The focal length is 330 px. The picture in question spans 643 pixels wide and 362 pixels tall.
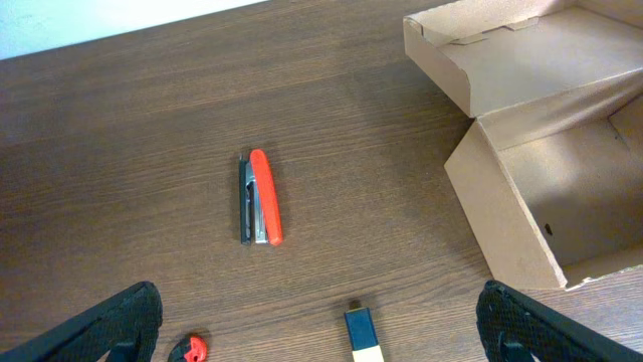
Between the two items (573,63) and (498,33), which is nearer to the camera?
(573,63)

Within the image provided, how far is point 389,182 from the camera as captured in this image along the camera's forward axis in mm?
356

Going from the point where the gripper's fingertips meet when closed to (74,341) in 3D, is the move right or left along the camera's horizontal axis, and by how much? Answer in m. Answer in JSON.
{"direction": "left", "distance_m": 0.048}

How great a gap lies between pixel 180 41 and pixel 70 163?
8.31 inches

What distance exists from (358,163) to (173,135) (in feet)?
0.750

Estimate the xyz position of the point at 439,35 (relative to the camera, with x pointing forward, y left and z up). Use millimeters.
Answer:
(350, -126, 158)

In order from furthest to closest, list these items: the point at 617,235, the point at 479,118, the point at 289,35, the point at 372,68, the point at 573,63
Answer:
the point at 289,35 → the point at 372,68 → the point at 617,235 → the point at 573,63 → the point at 479,118

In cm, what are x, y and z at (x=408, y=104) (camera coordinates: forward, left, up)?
(38.4, -10.1, 9.2)

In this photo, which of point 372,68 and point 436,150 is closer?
point 436,150

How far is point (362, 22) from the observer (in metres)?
0.429

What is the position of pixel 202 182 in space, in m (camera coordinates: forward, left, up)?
(0.376, 0.138, -0.001)

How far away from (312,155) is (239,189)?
0.092 metres

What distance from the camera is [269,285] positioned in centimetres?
33.3

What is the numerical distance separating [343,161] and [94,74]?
1.191 feet

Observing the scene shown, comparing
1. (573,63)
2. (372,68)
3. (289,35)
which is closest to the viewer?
(573,63)

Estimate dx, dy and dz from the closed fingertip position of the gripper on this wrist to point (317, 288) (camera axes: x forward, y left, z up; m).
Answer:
(0.232, 0.004, -0.073)

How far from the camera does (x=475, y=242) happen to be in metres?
0.327

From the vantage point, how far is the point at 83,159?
40.0 cm

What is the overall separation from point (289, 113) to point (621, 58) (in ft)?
1.047

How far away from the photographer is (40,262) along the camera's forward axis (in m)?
0.363

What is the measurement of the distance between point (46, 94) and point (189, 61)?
0.201 meters

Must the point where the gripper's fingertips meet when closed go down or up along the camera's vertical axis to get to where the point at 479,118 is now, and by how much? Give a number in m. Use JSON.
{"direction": "up", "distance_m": 0.085}

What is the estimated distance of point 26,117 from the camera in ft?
1.407

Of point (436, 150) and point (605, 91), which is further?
point (436, 150)

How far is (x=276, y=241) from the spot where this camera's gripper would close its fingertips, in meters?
0.243

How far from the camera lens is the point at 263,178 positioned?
0.347 metres

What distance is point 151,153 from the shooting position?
0.394 meters
